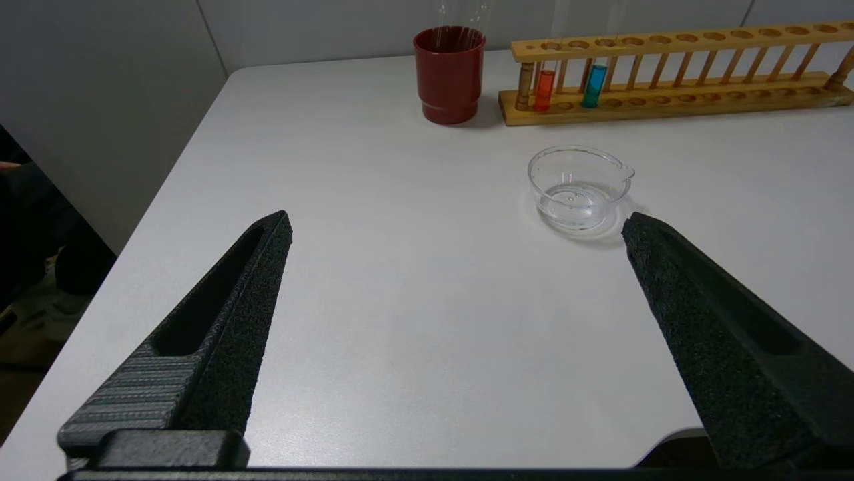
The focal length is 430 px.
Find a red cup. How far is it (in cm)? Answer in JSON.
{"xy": [437, 71], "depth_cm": 47.8}
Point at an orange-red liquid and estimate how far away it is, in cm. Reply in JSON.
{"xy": [547, 74], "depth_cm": 49.6}
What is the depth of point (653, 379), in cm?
28.9
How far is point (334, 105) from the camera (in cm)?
56.5
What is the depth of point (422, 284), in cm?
35.7
